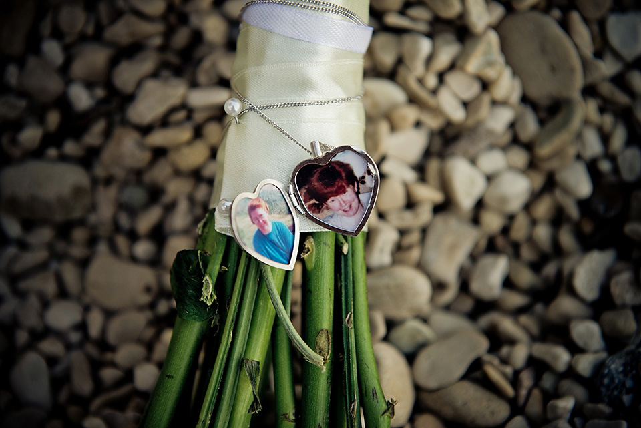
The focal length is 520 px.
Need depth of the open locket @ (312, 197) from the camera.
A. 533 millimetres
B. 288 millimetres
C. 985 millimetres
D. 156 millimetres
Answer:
D
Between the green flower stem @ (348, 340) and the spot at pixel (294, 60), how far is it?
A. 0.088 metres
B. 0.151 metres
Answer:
A
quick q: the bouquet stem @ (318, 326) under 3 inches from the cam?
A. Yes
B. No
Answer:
B
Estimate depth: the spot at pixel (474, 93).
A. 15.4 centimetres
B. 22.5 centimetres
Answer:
B
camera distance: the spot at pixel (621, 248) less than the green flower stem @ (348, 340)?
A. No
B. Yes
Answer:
A
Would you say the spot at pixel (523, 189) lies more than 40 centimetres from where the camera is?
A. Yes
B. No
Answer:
B
